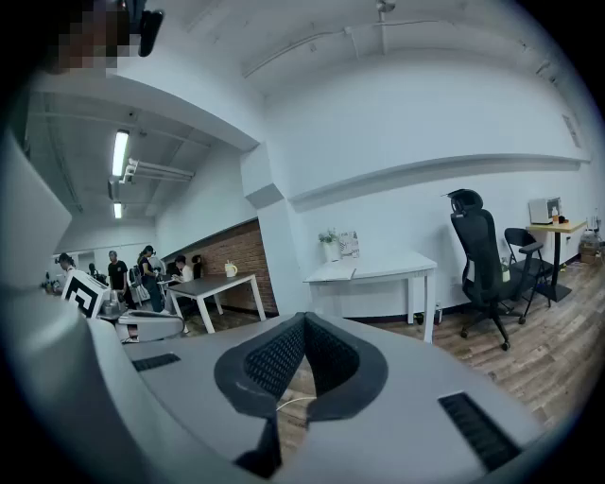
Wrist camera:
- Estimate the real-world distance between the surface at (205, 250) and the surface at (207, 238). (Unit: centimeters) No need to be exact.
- 33 centimeters
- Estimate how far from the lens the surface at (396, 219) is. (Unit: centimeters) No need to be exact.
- 118 centimeters
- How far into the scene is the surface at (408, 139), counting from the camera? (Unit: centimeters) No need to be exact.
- 92 centimeters
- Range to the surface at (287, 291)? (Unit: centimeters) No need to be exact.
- 152 centimeters
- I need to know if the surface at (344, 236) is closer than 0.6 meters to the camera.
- Nope
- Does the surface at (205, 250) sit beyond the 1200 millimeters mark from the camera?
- Yep
